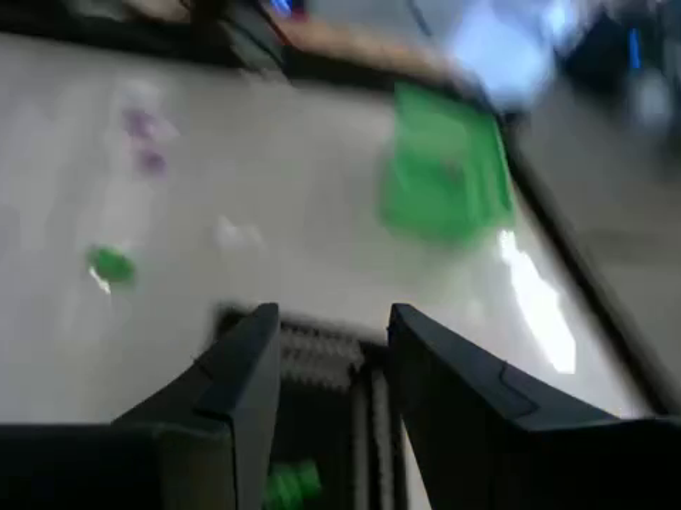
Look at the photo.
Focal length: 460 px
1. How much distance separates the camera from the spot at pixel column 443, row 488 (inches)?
3.2 in.
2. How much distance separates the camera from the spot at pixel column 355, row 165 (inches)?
18.6 in.
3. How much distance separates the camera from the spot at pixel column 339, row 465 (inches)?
10.8 in.
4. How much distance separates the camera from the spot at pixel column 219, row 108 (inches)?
18.1 in.
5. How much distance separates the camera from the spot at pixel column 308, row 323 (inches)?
11.1 in.
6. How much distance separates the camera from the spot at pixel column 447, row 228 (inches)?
17.0 in.
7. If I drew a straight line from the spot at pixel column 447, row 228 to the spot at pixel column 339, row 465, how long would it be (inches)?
9.3 in.
